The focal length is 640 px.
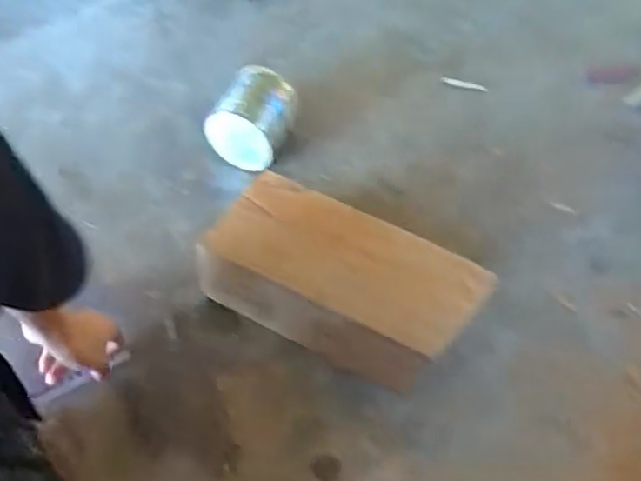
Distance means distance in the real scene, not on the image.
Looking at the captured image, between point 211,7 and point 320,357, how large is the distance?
76.7 cm

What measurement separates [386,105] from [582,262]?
0.408 meters

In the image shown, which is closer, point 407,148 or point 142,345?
point 142,345

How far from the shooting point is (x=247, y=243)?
0.723 m

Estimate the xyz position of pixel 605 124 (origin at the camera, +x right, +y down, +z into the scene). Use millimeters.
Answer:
(495, -200, 1104)

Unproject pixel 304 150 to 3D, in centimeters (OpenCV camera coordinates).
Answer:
(-2.4, -13.6, 98.2)

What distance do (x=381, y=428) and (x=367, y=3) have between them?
916 millimetres

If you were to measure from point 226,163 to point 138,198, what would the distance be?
138 millimetres

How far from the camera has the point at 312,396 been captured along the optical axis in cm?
73.8

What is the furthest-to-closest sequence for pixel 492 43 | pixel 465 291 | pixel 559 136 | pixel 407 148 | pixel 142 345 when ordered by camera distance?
pixel 492 43 → pixel 559 136 → pixel 407 148 → pixel 142 345 → pixel 465 291

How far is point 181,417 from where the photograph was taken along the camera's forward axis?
72.1 centimetres

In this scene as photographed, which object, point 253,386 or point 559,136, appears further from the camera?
point 559,136

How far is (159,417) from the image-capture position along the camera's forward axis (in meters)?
0.719

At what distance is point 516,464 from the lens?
27.52 inches

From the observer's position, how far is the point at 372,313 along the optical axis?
68.3cm

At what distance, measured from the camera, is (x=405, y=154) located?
0.998m

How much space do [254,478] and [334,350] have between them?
16.6 centimetres

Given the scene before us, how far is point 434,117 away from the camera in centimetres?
107.1

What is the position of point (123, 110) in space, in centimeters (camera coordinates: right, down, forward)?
(-32.4, -21.3, 106.8)

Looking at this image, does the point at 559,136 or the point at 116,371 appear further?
the point at 559,136

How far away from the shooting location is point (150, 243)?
851mm

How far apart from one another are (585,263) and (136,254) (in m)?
0.614

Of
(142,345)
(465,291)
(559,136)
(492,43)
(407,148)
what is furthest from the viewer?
(492,43)
